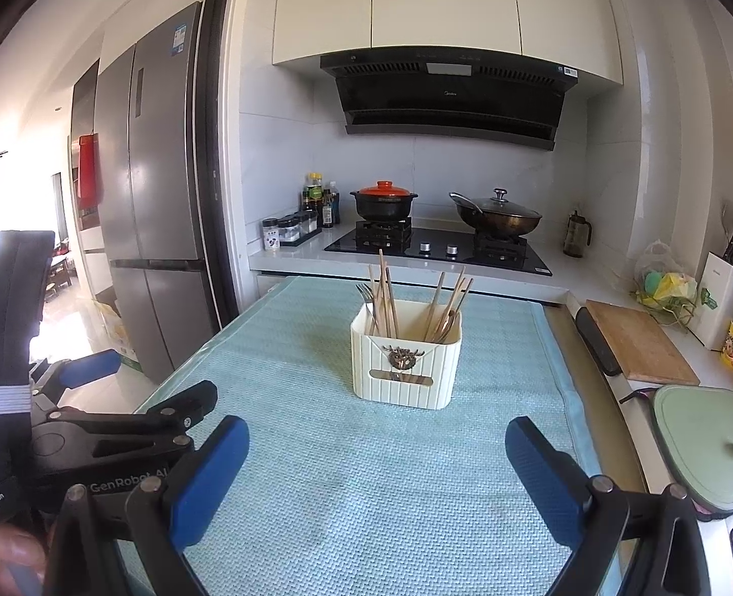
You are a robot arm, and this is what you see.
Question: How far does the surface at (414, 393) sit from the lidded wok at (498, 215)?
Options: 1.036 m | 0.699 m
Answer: 0.699 m

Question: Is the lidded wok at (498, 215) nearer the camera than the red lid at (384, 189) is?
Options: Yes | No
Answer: Yes

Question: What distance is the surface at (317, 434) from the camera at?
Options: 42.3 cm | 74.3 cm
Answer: 42.3 cm

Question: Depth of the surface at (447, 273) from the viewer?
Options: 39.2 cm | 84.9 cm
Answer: 84.9 cm

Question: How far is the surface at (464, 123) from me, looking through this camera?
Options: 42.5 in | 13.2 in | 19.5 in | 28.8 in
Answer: 42.5 in

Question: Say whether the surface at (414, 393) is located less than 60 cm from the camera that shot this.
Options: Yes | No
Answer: Yes

